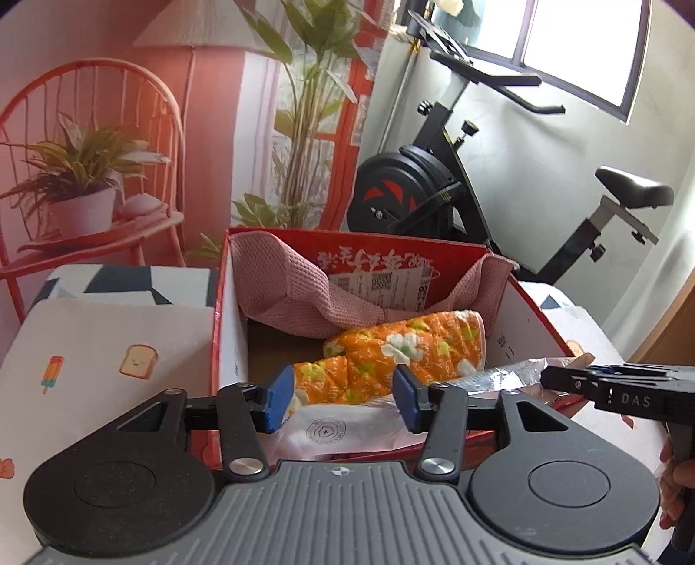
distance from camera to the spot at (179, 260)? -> Around 0.683 meters.
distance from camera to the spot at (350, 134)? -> Around 0.794 meters.
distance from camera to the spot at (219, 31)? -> Around 0.415 meters.
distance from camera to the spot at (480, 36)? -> Around 0.995 meters.
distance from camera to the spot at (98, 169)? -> Around 0.430 meters.
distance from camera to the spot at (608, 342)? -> Around 0.488 meters.
